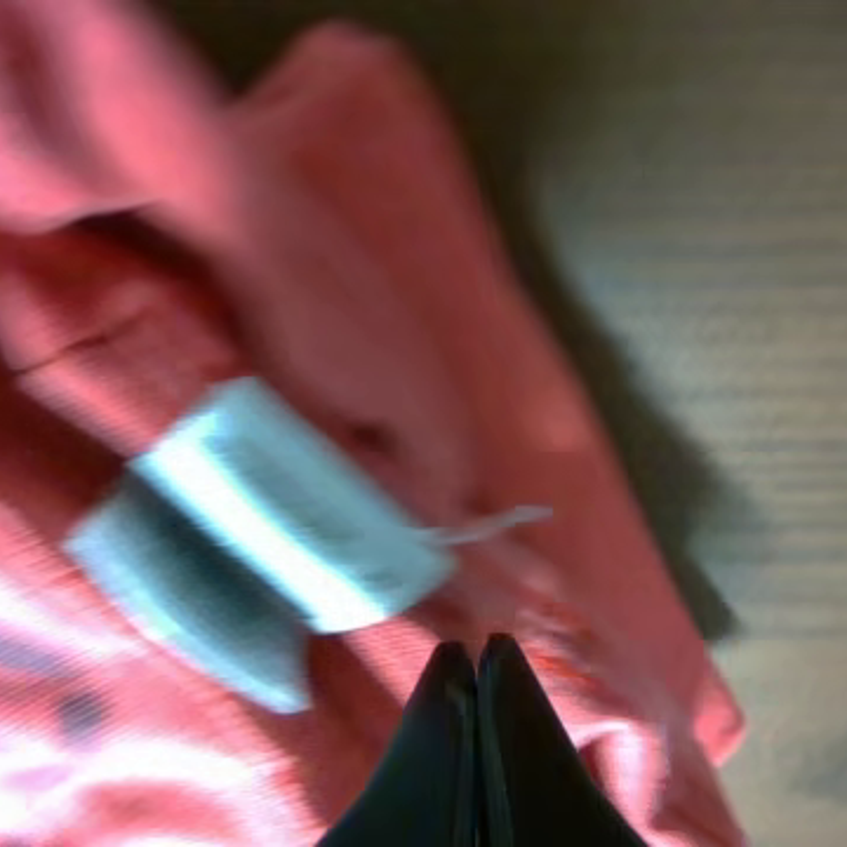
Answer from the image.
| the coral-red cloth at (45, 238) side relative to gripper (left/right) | left |
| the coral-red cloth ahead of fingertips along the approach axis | 46 millimetres |
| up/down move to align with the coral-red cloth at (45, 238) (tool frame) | 48 millimetres up |
